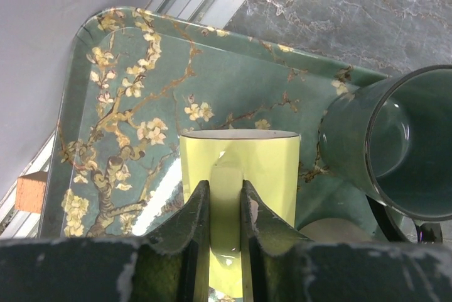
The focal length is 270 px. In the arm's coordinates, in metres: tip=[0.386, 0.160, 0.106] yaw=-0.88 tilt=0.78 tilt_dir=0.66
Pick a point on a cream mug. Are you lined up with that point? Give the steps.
Cream mug: pixel (231, 155)
Where the gripper would land, going straight down: (225, 185)
Offset right in the picture ~ 0.004 m
Offset up in the picture ~ 0.016 m
Picture right, in the arm's axes = (cos(yaw), sin(yaw)) = (cos(-0.88), sin(-0.88)) = (0.637, -0.771)
Picture up, in the arm's axes = (-sin(yaw), cos(yaw)) = (0.771, 0.637)
Move = offset right * picture right + offset up * picture up = 0.004 * (0.637, -0.771) + 0.016 * (0.771, 0.637) = (0.015, 0.007) m
Target = tip + move = (0.386, 0.160) + (0.015, 0.007) = (0.401, 0.167) m
Length of the move = sqrt(0.015**2 + 0.007**2) = 0.017 m
Lined up (within 0.02 m)? 0.017 < 0.02, so yes
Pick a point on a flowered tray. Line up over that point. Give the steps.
Flowered tray: pixel (169, 77)
Where the gripper would land, going straight down: (225, 185)
Offset right in the picture ~ -0.046 m
Offset up in the picture ~ 0.074 m
Picture right, in the arm's axes = (cos(yaw), sin(yaw)) = (cos(-0.88), sin(-0.88)) = (0.637, -0.771)
Picture up, in the arm's axes = (-sin(yaw), cos(yaw)) = (0.771, 0.637)
Move = offset right * picture right + offset up * picture up = -0.046 * (0.637, -0.771) + 0.074 * (0.771, 0.637) = (0.028, 0.083) m
Target = tip + move = (0.386, 0.160) + (0.028, 0.083) = (0.414, 0.243) m
Length of the move = sqrt(0.028**2 + 0.083**2) = 0.088 m
Lined up before the move (within 0.02 m)? 0.088 >= 0.02, so no
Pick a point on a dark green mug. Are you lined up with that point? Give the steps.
Dark green mug: pixel (405, 128)
Where the gripper would land, going straight down: (225, 185)
Offset right in the picture ~ 0.156 m
Offset up in the picture ~ 0.028 m
Picture right, in the arm's axes = (cos(yaw), sin(yaw)) = (cos(-0.88), sin(-0.88)) = (0.637, -0.771)
Picture up, in the arm's axes = (-sin(yaw), cos(yaw)) = (0.771, 0.637)
Move = offset right * picture right + offset up * picture up = 0.156 * (0.637, -0.771) + 0.028 * (0.771, 0.637) = (0.121, -0.102) m
Target = tip + move = (0.386, 0.160) + (0.121, -0.102) = (0.507, 0.058) m
Length of the move = sqrt(0.121**2 + (-0.102)**2) = 0.158 m
Lined up (within 0.02 m)? 0.158 >= 0.02, so no
